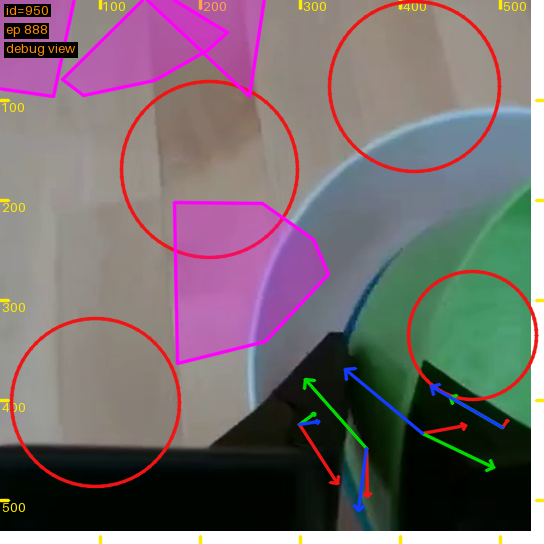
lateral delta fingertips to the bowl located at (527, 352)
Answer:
45 millimetres to the right
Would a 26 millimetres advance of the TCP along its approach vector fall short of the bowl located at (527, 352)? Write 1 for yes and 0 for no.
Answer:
0
